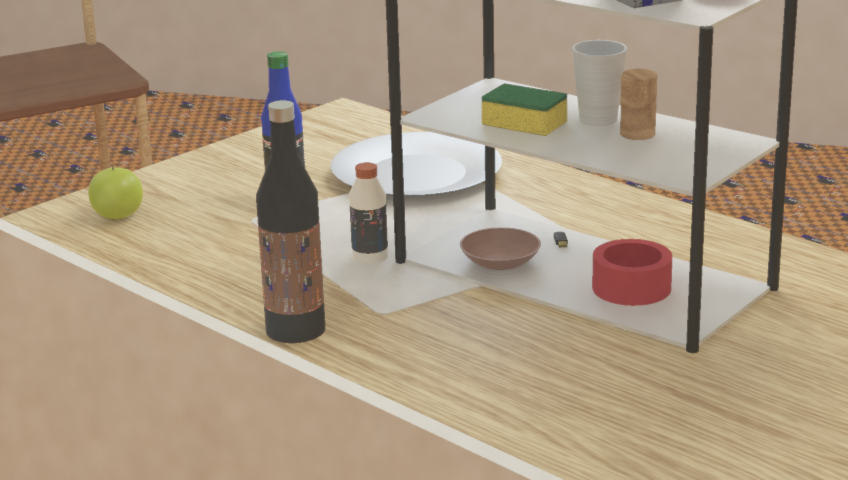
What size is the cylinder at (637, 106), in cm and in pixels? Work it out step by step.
Real size ≈ 8.8 cm
Opposite edges: (637, 139), (639, 69)
Size in pixels = √((639 − 637)² + (139 − 69)²) = 70 px
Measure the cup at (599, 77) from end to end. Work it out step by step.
Real size ≈ 11.3 cm
Opposite edges: (599, 40), (599, 125)
Size in pixels = 125 − 40 = 85 px
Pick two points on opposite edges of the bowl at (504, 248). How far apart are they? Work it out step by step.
Real size ≈ 10.4 cm
Opposite edges: (461, 248), (538, 248)
Size in pixels = 538 − 461 = 77 px
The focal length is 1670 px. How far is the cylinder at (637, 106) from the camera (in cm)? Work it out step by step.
Depth = focal length × real size ÷ size in pixels = 1670 × 8.8 ÷ 70 = 209.9 cm
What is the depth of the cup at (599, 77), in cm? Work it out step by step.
Depth = focal length × real size ÷ size in pixels = 1670 × 11.3 ÷ 85 = 222.0 cm
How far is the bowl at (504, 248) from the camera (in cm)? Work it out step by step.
Depth = focal length × real size ÷ size in pixels = 1670 × 10.4 ÷ 77 = 225.6 cm
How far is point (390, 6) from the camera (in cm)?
213.0
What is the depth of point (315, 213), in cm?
203.0
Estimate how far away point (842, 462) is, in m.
1.789
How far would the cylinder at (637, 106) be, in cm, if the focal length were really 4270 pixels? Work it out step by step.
Depth = focal length × real size ÷ size in pixels = 4270 × 8.8 ÷ 70 = 536.8 cm
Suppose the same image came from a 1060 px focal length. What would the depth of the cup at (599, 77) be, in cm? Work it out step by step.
Depth = focal length × real size ÷ size in pixels = 1060 × 11.3 ÷ 85 = 140.9 cm
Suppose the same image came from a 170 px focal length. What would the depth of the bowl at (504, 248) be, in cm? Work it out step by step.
Depth = focal length × real size ÷ size in pixels = 170 × 10.4 ÷ 77 = 23.0 cm
